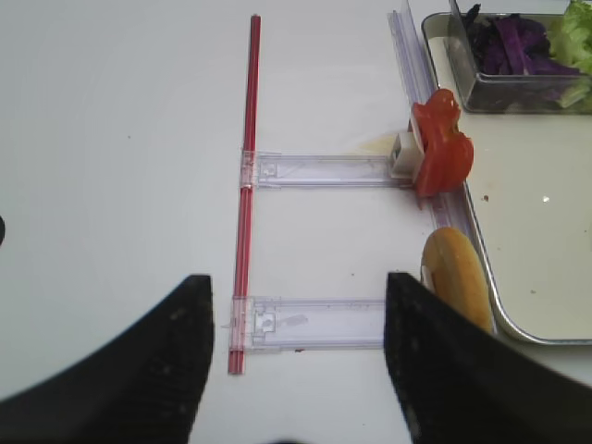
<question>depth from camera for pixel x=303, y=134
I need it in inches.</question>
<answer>Estimated at 17.1 inches.</answer>
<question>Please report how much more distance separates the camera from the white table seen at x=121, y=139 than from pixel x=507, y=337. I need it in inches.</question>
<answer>3.8 inches more distance.</answer>
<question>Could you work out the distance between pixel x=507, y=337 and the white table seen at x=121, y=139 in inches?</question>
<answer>It comes to 14.4 inches.</answer>
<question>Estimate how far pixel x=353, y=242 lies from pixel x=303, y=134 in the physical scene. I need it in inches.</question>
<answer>Around 4.9 inches.</answer>
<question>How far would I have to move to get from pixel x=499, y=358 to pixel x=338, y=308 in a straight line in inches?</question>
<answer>Just about 10.6 inches.</answer>
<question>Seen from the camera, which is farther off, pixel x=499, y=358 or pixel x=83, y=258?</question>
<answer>Looks like pixel x=83, y=258.</answer>
